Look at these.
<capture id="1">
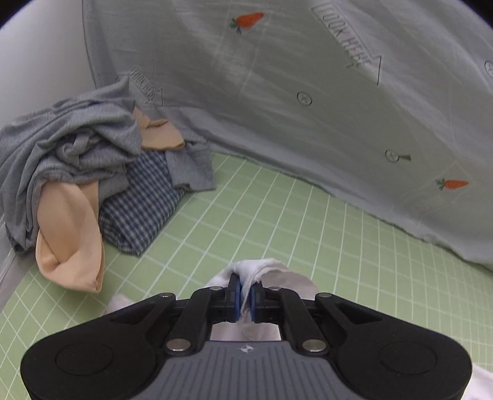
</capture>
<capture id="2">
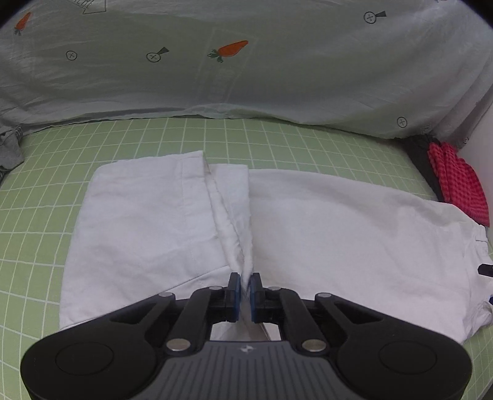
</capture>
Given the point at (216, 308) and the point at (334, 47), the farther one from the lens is the point at (334, 47).
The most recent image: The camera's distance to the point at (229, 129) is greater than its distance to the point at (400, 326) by 34.1 cm.
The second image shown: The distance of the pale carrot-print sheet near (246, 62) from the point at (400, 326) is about 42.6 cm.
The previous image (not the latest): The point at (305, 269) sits 32.6 cm from the camera.
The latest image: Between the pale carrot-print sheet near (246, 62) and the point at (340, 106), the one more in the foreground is the pale carrot-print sheet near (246, 62).
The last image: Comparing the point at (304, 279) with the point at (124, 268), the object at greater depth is the point at (304, 279).
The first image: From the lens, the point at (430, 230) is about 39.2 cm away.
